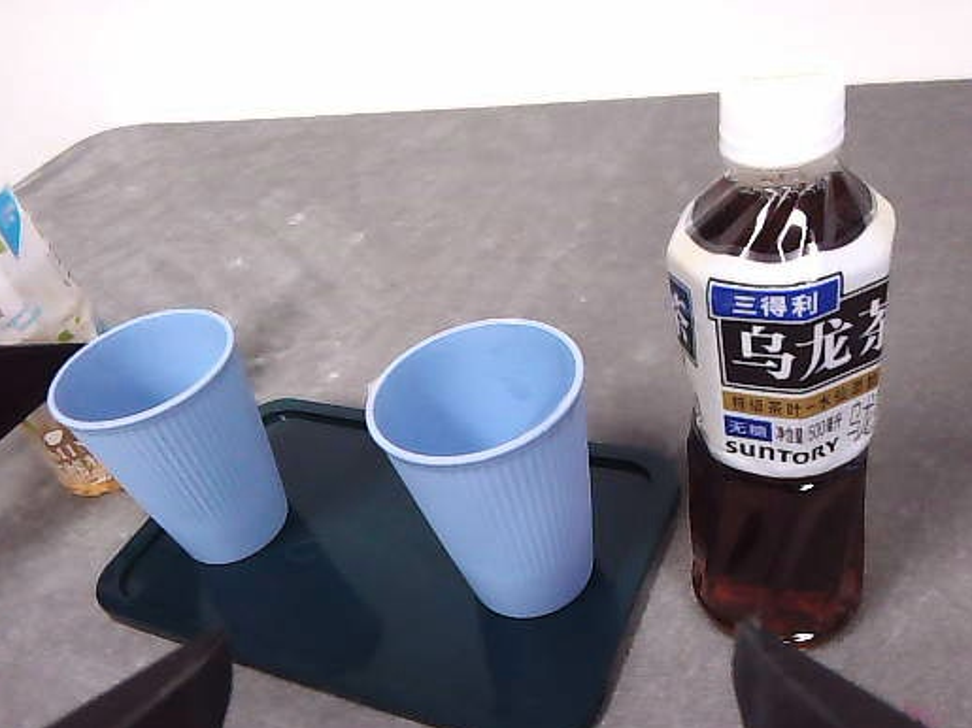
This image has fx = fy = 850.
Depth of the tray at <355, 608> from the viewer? The depth of the tray at <355, 608> is 38.8 centimeters.
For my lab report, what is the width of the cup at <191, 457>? From the image, the width of the cup at <191, 457> is estimated at 7.6 centimeters.
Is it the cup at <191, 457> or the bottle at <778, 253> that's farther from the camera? Of the cup at <191, 457> and the bottle at <778, 253>, the more remote from the camera is the cup.
